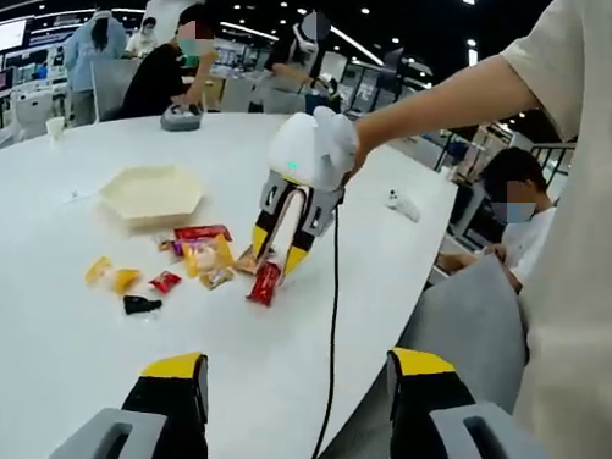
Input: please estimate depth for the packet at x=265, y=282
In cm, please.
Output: 35.0 cm
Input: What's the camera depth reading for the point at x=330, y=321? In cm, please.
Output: 34.5 cm
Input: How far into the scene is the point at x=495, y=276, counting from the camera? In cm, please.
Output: 32.8 cm
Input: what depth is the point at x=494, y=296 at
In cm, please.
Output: 30.2 cm
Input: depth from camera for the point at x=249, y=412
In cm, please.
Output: 20.9 cm
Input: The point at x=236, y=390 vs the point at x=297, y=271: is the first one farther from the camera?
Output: no
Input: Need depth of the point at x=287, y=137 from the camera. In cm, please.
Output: 22.3 cm
